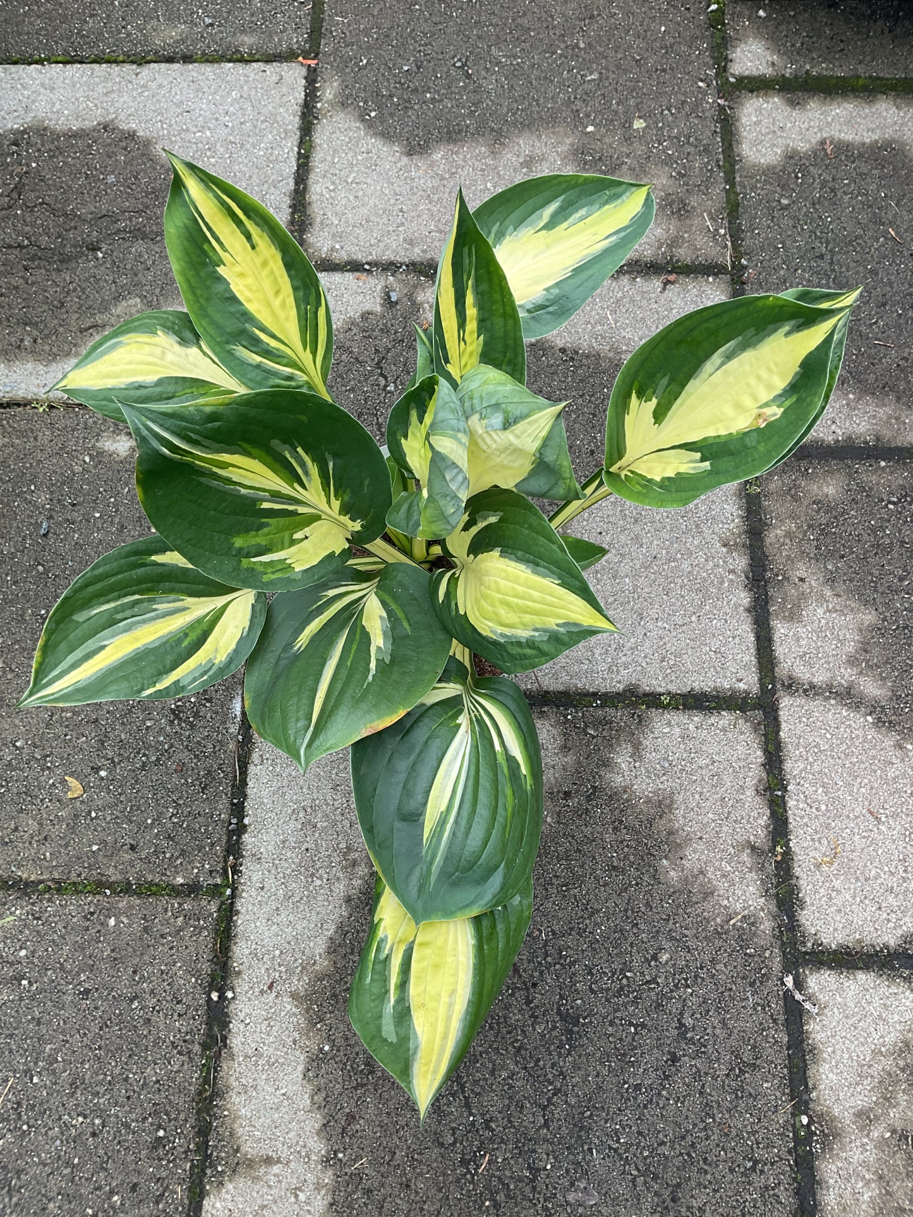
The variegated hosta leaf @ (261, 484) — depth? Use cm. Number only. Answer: 58
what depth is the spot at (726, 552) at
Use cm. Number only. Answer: 91
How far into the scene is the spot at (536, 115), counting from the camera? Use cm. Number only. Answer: 102
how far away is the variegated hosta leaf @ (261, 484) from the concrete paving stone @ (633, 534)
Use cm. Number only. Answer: 41
